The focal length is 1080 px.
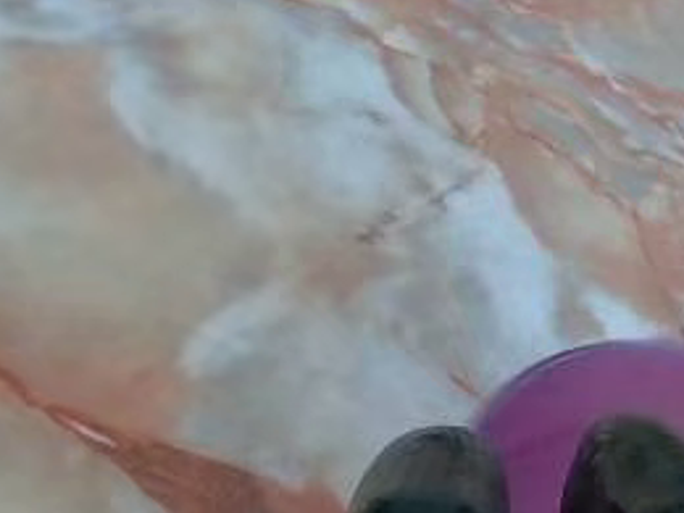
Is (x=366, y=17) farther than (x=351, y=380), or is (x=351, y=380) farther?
(x=366, y=17)

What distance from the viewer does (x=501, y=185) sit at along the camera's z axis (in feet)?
0.903

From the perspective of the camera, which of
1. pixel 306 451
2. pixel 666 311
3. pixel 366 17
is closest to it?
pixel 306 451

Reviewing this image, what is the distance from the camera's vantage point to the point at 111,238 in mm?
242

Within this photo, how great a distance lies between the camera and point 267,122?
10.79 inches

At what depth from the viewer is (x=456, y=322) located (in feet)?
0.798

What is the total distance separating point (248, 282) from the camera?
0.787ft

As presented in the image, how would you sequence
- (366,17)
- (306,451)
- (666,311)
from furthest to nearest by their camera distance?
(366,17)
(666,311)
(306,451)

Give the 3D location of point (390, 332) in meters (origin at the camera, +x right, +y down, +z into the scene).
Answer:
(0.011, 0.017, 0.238)

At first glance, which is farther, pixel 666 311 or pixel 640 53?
pixel 640 53

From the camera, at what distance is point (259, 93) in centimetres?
28.1

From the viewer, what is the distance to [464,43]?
0.310 meters

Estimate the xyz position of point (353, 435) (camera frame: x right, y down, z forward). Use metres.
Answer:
(0.002, 0.037, 0.219)

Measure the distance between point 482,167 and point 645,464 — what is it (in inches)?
7.88

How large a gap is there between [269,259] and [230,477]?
0.056m

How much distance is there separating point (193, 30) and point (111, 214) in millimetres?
67

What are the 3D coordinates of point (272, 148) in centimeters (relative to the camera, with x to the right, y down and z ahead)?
(-1.6, -2.5, 26.8)

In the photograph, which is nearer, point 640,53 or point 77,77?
point 77,77

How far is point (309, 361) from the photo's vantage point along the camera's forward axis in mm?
230

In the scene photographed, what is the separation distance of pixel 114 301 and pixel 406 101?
3.95 inches

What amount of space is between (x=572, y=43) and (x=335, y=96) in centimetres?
8.1

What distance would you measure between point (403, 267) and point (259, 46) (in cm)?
7.8

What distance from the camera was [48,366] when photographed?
21.8cm
